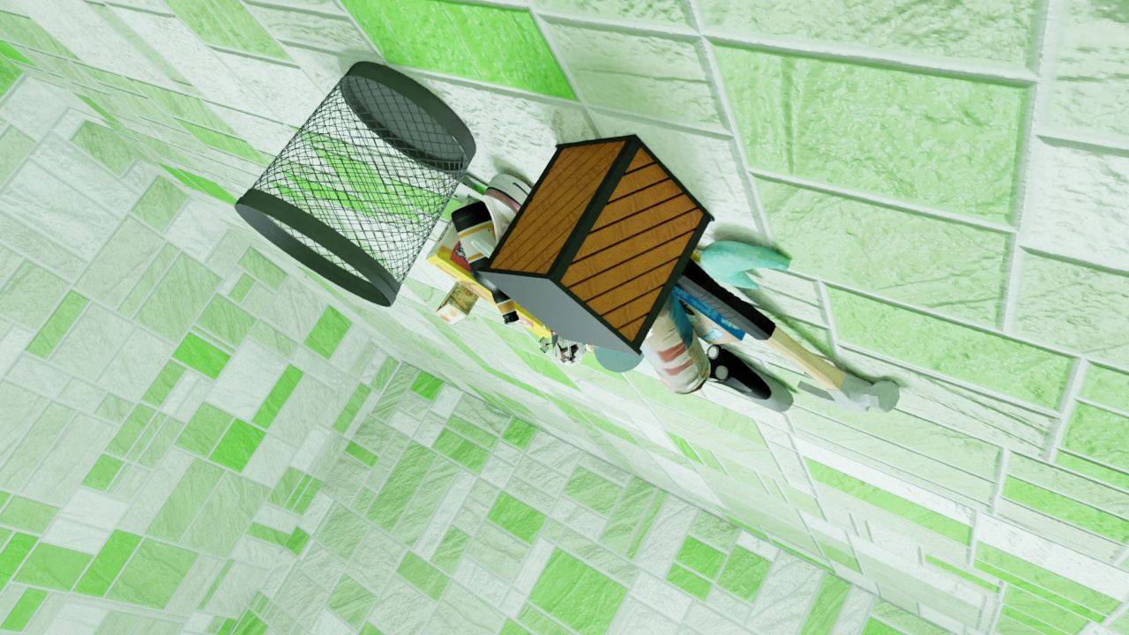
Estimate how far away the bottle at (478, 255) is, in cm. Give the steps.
Edge pixels: (467, 204), (508, 323)
True size across the line of sight ≈ 18.5 cm
Size in pixels = √((508 - 467)² + (323 - 204)²) = 126 px
Focal length ≈ 810 px
Distance = focal length · true size / size in pixels = 810 · 18.5 / 126 = 118.9 cm
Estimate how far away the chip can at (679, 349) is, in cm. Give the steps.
Edge pixels: (660, 310), (700, 388)
True size across the line of sight ≈ 11.7 cm
Size in pixels = √((700 - 660)² + (388 - 310)²) = 88 px
Distance = focal length · true size / size in pixels = 810 · 11.7 / 88 = 107.7 cm
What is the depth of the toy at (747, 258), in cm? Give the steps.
Edge pixels: (701, 251), (787, 269)
True size across the line of sight ≈ 9.8 cm
Size in pixels = √((787 - 701)² + (269 - 251)²) = 88 px
Distance = focal length · true size / size in pixels = 810 · 9.8 / 88 = 90.2 cm
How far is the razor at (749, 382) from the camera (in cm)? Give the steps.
Edge pixels: (708, 360), (793, 400)
True size across the line of sight ≈ 14.2 cm
Size in pixels = √((793 - 708)² + (400 - 360)²) = 94 px
Distance = focal length · true size / size in pixels = 810 · 14.2 / 94 = 122.4 cm
